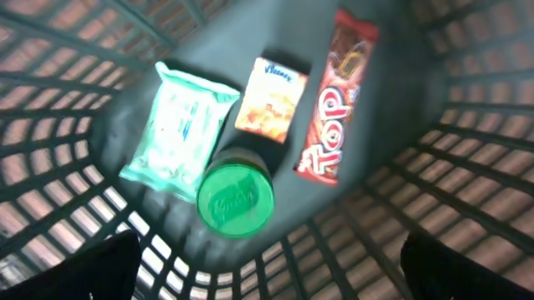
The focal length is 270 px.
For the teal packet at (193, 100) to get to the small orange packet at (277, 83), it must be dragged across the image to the right.
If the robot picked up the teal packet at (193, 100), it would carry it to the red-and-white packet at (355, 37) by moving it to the right in the frame.
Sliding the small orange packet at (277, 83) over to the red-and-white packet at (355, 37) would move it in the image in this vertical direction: up.
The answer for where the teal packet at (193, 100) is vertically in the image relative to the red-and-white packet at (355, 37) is down.
